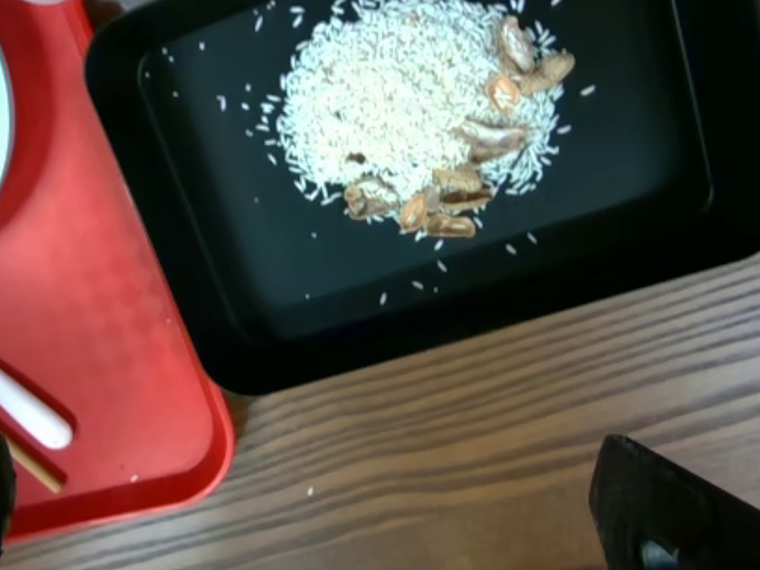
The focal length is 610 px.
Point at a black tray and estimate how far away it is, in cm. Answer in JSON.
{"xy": [662, 202], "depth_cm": 28.8}
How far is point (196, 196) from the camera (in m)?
0.312
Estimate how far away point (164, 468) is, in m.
0.353
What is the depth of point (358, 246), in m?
0.309
